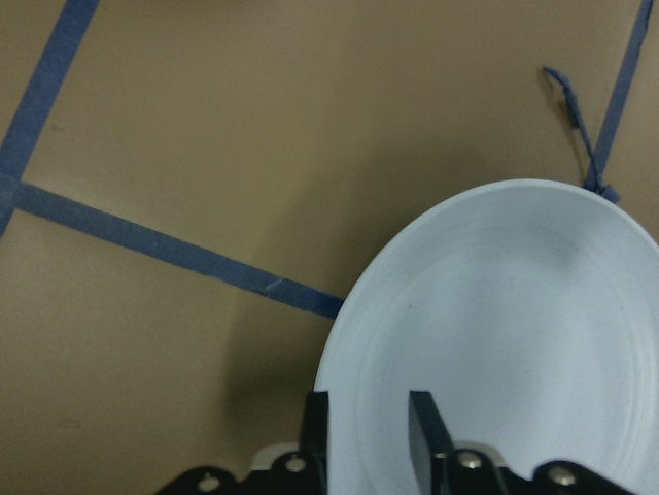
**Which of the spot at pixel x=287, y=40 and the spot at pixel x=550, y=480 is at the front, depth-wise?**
spot at pixel x=550, y=480

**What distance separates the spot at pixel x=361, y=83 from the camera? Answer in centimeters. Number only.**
21.2

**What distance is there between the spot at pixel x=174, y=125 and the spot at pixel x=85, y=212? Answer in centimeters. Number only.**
4.8

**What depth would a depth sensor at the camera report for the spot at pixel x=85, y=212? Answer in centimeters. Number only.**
18.1

